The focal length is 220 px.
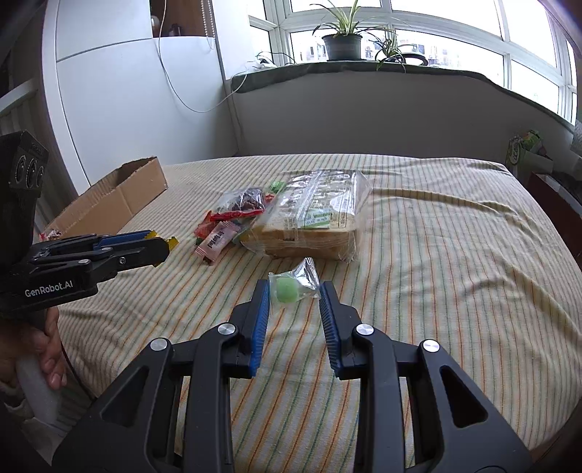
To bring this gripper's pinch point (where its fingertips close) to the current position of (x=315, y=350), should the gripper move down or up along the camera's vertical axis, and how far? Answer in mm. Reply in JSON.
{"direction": "down", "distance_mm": 38}

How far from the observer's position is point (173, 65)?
470mm

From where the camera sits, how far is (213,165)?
41.3 cm

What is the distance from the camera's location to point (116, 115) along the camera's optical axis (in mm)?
358

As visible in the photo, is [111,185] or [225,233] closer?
[225,233]

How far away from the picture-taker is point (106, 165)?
0.368 metres

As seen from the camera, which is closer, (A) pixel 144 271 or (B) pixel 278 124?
(A) pixel 144 271

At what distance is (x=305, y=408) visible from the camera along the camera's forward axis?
95mm

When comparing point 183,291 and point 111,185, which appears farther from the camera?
point 111,185

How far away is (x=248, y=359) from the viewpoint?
67mm

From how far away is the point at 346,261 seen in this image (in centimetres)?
17.9

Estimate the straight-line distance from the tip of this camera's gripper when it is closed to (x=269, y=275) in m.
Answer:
0.020

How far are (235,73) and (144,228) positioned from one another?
811 mm

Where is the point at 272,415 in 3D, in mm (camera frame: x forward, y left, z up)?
(93, 11, -104)

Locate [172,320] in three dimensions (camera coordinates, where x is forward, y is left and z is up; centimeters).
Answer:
(15.0, 9.5, -7.2)

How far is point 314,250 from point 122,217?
304mm

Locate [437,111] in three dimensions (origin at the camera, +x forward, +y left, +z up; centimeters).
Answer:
(54.5, -47.8, 38.6)

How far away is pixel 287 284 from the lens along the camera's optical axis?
0.113 metres

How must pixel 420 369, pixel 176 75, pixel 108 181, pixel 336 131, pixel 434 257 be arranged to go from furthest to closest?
1. pixel 336 131
2. pixel 176 75
3. pixel 108 181
4. pixel 434 257
5. pixel 420 369

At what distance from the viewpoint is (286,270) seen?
7.13 inches

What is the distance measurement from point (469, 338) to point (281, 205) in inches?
7.25

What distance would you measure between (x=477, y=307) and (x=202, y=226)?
0.257m

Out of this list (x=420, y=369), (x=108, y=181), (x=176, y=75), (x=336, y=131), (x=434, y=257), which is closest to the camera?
(x=420, y=369)

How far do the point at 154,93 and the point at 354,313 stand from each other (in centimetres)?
68.0

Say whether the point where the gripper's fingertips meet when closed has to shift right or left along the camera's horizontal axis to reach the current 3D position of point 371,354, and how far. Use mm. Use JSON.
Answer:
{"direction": "right", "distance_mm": 25}

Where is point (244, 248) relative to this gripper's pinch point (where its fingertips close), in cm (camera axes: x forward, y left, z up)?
(8.0, 4.6, 1.9)

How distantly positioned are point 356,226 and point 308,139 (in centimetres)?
68.5
